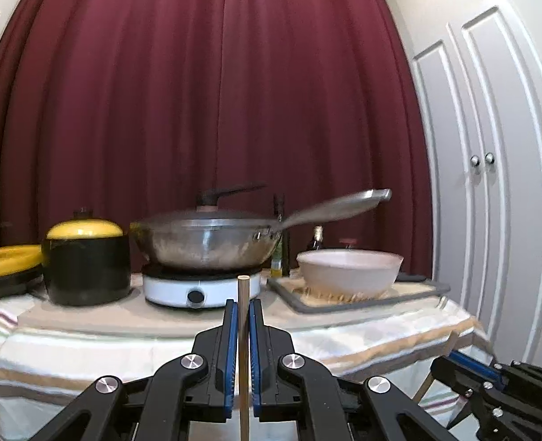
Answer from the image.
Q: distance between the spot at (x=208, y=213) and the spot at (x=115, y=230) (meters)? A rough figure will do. about 0.23 m
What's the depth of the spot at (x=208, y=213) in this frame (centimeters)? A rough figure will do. about 48 cm
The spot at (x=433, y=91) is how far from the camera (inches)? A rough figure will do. about 37 in
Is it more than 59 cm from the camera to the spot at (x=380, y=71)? yes
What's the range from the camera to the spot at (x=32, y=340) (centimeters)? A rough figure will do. about 30 cm
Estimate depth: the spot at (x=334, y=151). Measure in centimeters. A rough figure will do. about 96 cm
